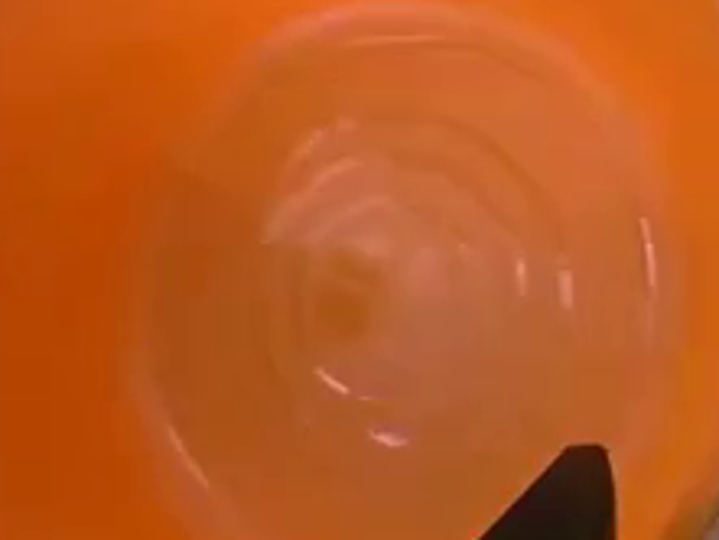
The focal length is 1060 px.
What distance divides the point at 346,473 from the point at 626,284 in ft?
0.172

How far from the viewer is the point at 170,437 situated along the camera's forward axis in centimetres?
17.4

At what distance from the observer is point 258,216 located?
6.93 inches

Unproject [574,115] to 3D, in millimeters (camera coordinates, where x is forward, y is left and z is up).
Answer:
(158, -33, 23)

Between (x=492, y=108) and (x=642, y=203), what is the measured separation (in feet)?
0.091

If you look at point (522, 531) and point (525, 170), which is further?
point (525, 170)

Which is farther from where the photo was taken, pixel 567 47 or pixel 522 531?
pixel 567 47

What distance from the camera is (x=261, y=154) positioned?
175mm

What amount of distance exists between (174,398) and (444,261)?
0.048 meters

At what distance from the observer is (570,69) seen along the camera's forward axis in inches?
6.18

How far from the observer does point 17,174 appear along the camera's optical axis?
0.166m

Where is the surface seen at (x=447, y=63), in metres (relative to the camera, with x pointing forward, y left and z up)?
(0.165, -0.014, 0.032)

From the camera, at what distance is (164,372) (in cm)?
17.6

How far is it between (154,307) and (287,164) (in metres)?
0.031

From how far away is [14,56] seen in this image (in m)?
0.160

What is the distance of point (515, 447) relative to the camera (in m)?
0.159

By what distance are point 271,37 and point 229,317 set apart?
0.044 m

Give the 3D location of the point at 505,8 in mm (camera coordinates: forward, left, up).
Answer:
(158, -22, 39)

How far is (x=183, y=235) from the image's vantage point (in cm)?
17.8
